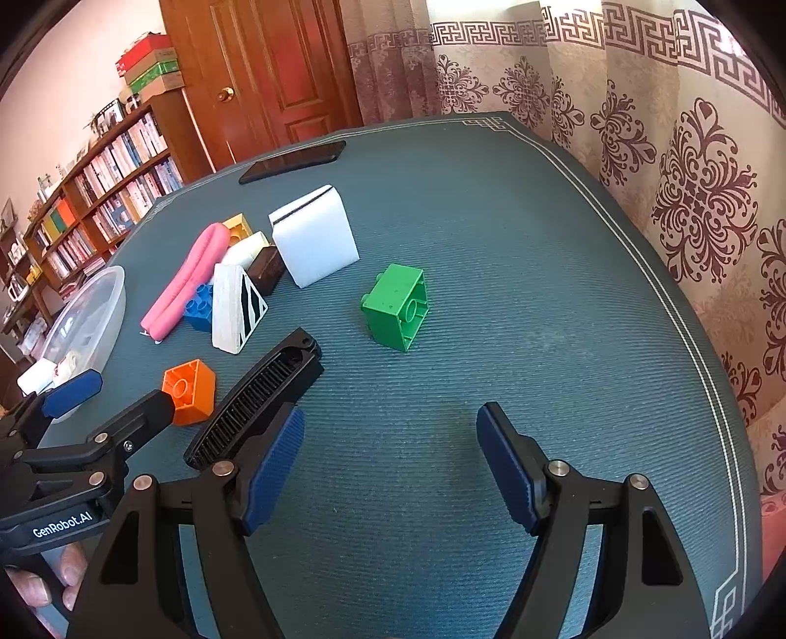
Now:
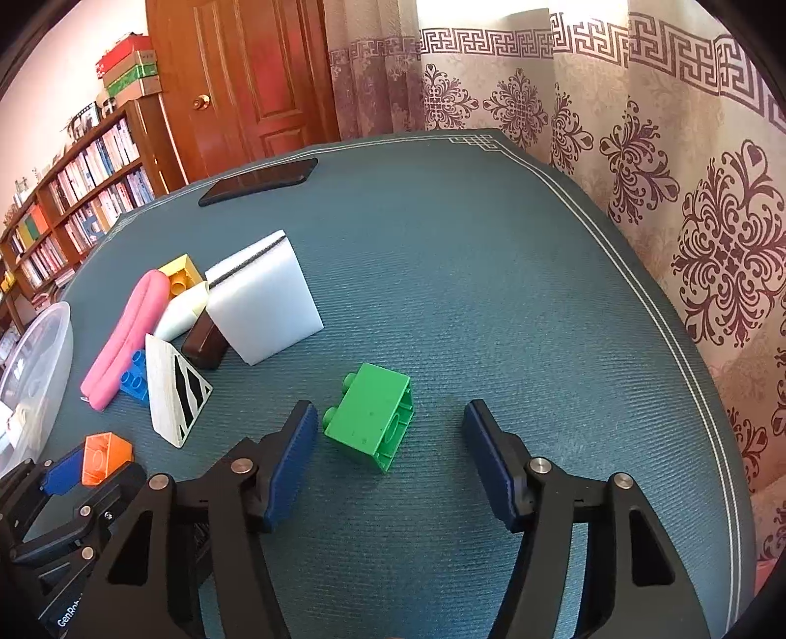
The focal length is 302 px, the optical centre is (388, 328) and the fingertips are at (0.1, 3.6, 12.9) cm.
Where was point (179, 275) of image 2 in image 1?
[236, 229]
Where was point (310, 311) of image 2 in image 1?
[350, 244]
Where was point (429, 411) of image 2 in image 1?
[441, 309]
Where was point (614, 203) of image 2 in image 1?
[603, 169]
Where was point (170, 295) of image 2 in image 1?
[229, 244]
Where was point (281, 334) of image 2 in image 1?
[327, 261]
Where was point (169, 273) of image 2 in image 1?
[229, 226]
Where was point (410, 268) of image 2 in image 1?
[428, 218]
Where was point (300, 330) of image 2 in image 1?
[342, 259]
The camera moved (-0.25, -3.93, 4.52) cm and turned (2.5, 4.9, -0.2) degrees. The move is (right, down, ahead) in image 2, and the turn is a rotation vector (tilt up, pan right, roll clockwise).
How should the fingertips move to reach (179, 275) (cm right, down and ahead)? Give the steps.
Match in image 1: (236, 229)
Lens distortion: too large to triangulate
Depth by eye ≈ 17.7 cm
Right of the camera ≈ -15.0 cm
Down from the camera ≈ -3.8 cm
Offset = (right, down, depth) − fingertips = (-15.0, -3.8, 17.7) − (0.1, 3.6, 12.9) = (-15.1, -7.4, 4.8) cm
Between the fingers? no
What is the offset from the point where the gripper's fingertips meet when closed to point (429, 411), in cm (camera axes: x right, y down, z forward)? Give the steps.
Match in image 1: (441, 309)
Lens distortion: small
Without the rotation = (441, 309) rotated by (-2.5, -4.9, 0.2) degrees = (415, 322)
Shift in y = 322 − 411 = -89 px
Pixels from centre = 322 − 328 = -6 px
Depth = (focal length × move down − pixels from centre × move ahead) / shift = (302 × (-3.93) − (-6) × 4.52) / (-89) = (-1186.86 − (-27.12)) / (-89) = -1159.74 / (-89) = 13.0 cm
Right of the camera = (x − centre x) × depth / focal length = (429 − 388) × 13.0 / 302 = 1.8 cm
Down from the camera = (y − centre y) × depth / focal length = (411 − 328) × 13.0 / 302 = 3.6 cm
Offset = (right, down, depth) − fingertips = (1.8, 3.6, 13.0) − (0.1, 3.6, 12.9) = (1.7, 0.0, 0.1) cm
Between the fingers? yes
